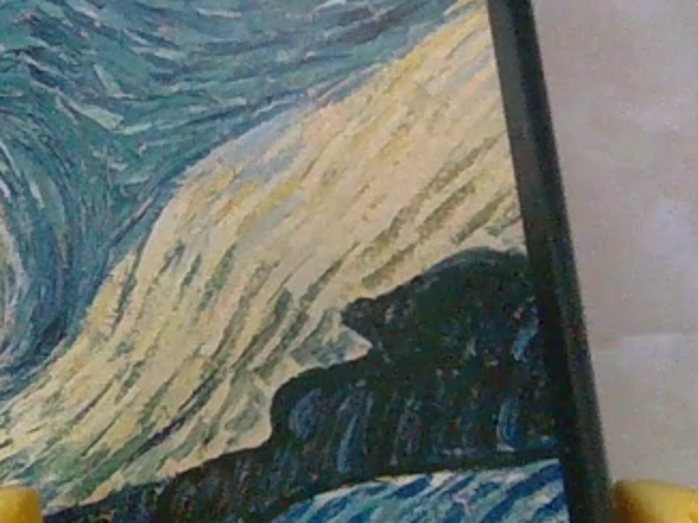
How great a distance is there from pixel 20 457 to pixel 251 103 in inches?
1.88

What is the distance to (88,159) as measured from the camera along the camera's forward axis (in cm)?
9.5

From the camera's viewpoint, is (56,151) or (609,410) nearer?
(56,151)

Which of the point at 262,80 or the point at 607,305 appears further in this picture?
the point at 607,305

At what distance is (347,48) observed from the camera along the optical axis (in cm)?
8.6

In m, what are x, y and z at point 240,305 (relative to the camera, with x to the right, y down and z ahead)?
(-0.011, 0.005, 0.089)

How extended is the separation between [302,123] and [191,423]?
0.034 m

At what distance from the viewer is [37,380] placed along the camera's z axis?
95 mm

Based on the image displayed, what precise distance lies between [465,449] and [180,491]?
0.100 feet

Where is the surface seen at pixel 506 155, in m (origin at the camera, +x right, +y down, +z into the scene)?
(0.015, -0.010, 0.082)

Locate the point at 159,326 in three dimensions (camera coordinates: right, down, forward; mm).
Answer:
(-21, 7, 91)

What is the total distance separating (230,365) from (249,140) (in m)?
0.024

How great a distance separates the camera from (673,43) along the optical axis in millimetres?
162

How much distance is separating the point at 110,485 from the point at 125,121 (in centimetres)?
4.0

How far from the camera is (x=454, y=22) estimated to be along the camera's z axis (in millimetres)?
84

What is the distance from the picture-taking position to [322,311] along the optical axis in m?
0.086

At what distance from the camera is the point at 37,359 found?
0.095 metres

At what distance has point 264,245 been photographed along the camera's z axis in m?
0.088

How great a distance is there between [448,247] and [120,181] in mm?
38

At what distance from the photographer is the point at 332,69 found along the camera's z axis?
0.087 m
